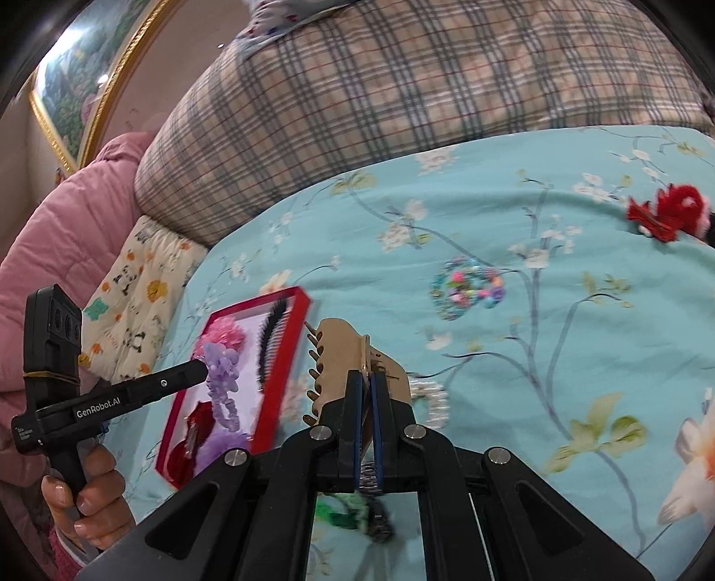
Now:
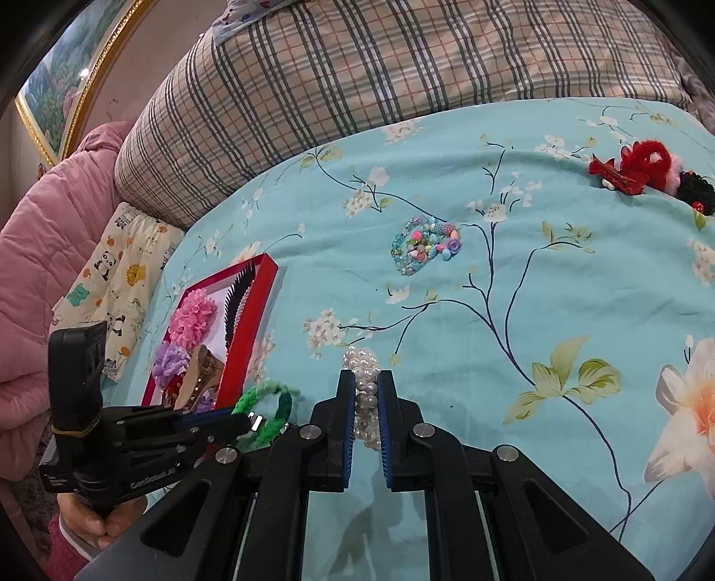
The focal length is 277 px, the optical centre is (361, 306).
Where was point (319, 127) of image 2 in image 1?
[350, 151]
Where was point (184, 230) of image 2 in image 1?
[208, 248]
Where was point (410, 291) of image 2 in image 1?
[451, 338]
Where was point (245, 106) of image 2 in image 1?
[273, 125]
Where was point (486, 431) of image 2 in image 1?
hidden
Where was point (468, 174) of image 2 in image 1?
[507, 214]
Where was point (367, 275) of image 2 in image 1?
[406, 316]
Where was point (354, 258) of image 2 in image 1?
[392, 297]
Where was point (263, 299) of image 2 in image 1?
[296, 334]
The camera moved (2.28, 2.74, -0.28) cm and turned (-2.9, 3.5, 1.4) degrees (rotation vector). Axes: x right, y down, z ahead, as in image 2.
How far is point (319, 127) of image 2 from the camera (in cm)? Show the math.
In image 1: (350, 151)
Lens distortion: too large to triangulate
Depth ≈ 38.8 cm
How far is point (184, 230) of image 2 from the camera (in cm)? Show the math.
In image 1: (208, 248)
Lens distortion: too large to triangulate
Depth ≈ 63.7 cm
